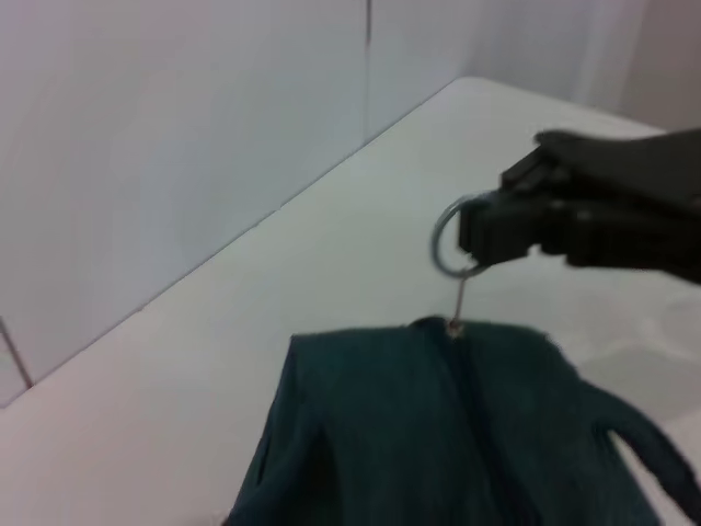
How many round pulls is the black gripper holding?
Just one
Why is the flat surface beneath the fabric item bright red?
It isn't red; the flat surface is white.
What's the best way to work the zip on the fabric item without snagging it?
Pull gently along its track
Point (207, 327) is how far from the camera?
approximately 483 mm
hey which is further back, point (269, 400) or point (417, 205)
point (417, 205)
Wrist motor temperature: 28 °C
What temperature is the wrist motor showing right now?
The wrist motor is at 28 °C.
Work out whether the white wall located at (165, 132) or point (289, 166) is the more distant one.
point (289, 166)
